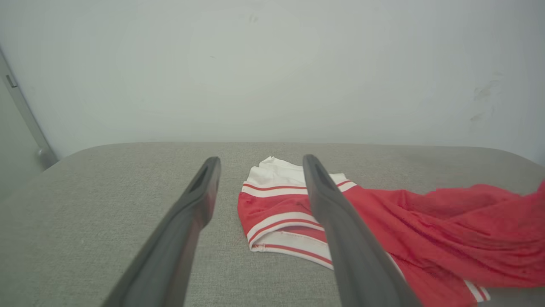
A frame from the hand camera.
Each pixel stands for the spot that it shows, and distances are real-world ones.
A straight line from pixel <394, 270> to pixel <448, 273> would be 233 millimetres long.
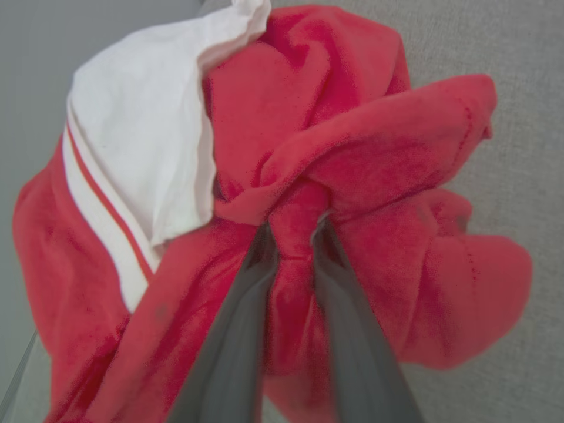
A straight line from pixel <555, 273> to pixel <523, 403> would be 61 millimetres long.
